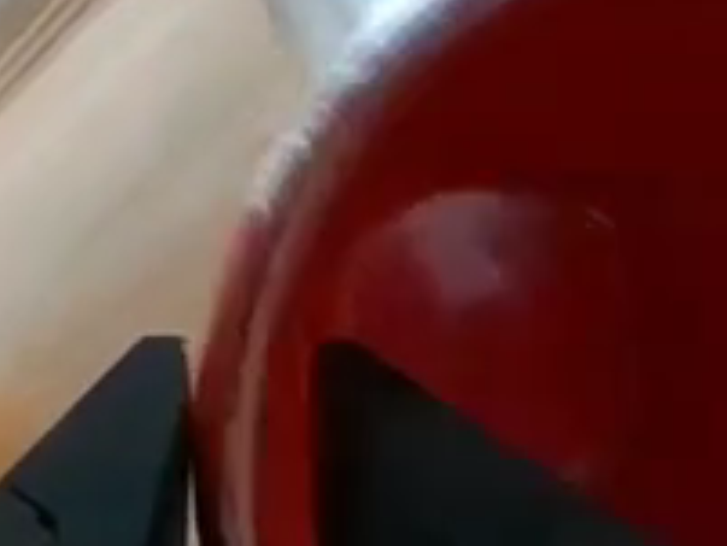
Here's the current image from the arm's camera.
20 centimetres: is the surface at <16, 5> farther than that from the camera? yes
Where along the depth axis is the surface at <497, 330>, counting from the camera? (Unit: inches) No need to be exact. 7 inches
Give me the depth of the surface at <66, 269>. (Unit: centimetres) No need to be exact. 34 centimetres
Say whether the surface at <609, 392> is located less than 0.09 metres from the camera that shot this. no
